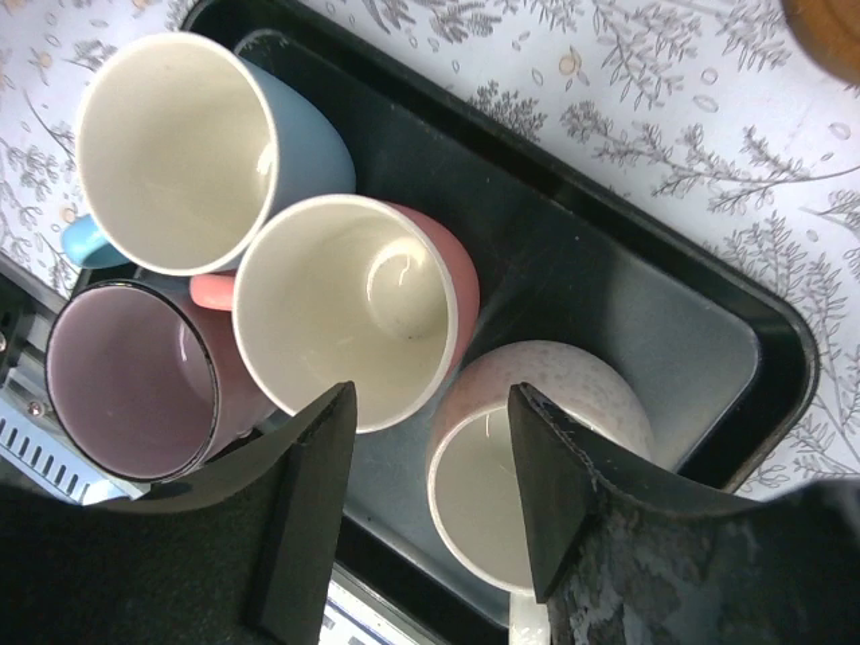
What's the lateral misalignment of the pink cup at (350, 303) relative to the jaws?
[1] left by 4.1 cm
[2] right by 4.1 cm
1
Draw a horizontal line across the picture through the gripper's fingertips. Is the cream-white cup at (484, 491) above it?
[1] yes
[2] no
2
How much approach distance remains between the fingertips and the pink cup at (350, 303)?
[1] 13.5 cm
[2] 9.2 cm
2
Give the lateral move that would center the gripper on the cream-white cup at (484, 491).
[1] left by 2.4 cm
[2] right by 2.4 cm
2
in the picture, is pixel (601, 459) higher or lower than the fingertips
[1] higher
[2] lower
2
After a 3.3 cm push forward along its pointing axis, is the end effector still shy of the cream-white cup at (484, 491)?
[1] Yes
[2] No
2
